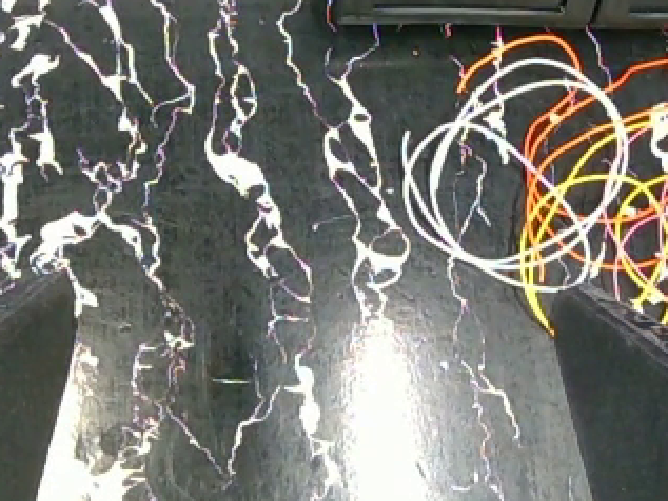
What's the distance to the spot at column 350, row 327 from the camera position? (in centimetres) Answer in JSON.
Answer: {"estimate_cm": 37.3}
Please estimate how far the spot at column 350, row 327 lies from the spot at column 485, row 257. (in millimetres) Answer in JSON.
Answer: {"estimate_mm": 72}
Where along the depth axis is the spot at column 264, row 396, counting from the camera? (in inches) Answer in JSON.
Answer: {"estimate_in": 14.3}
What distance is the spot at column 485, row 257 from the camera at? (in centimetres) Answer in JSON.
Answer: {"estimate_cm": 38.6}
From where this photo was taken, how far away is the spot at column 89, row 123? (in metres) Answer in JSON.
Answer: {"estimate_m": 0.369}
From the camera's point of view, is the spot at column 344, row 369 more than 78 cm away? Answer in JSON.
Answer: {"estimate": false}
